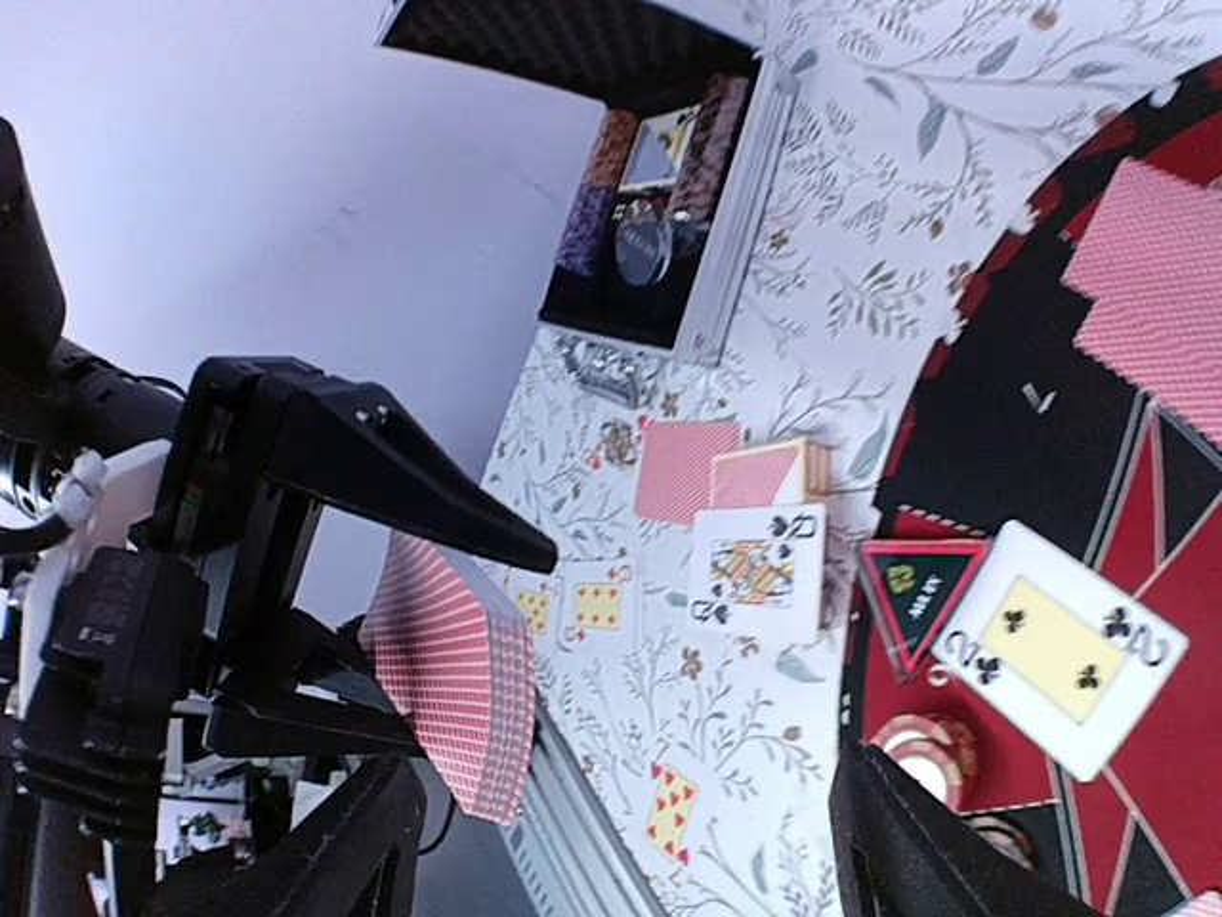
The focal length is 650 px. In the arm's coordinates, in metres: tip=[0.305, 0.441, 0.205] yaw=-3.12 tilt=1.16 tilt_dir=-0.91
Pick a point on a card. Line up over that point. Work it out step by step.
Card: pixel (1062, 650)
Spot straight below the gripper: (1033, 699)
Offset right in the picture ≈ 0.013 m
Offset up in the picture ≈ 0.017 m
Picture right, in the arm's axes = (cos(yaw), sin(yaw)) = (cos(-3.12), sin(-3.12)) = (-1.000, -0.022)
Picture up, in the arm's axes = (-sin(yaw), cos(yaw)) = (0.022, -1.000)
Move = offset right * picture right + offset up * picture up = 0.013 * (-1.000, -0.022) + 0.017 * (0.022, -1.000) = (-0.013, -0.017) m
Goal = tip + move = (0.305, 0.441) + (-0.013, -0.017) = (0.292, 0.424) m
Distance to move = sqrt((-0.013)^2 + (-0.017)^2) = 0.021 m
Lined up to begin with (within 0.02 m)? 0.021 >= 0.02, so no
